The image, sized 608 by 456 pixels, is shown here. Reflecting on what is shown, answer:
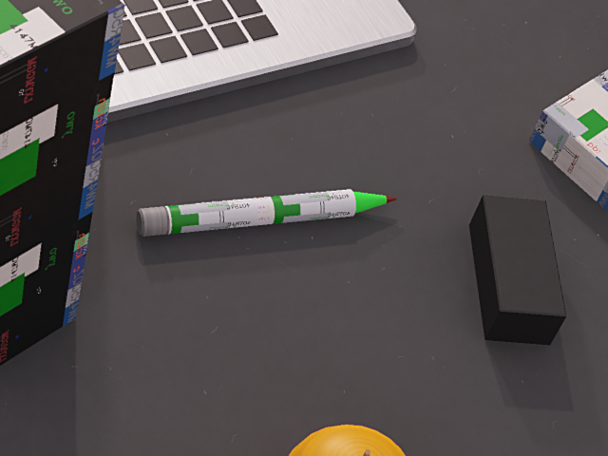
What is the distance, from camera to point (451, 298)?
2.698 ft

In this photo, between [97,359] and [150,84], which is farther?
[150,84]

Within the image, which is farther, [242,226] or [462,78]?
[462,78]

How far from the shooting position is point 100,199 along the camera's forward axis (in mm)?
816

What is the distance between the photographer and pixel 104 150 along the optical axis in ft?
2.75

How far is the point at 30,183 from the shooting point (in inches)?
25.51

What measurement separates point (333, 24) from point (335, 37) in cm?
1.1

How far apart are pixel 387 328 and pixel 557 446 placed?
102mm

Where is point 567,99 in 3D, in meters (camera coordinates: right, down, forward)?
(0.147, -0.072, 0.891)

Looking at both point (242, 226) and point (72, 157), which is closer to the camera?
point (72, 157)

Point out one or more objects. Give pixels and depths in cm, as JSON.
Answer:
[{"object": "marker", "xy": [255, 212], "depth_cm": 81.5}]

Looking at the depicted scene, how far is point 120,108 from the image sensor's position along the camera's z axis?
843 millimetres

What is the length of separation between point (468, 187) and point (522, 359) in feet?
0.37

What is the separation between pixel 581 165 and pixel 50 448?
0.34 metres

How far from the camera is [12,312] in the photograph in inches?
28.14

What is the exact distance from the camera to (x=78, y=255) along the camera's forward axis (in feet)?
2.37

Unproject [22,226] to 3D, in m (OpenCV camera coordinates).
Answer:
(-0.117, -0.001, 0.667)

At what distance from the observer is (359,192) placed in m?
0.85
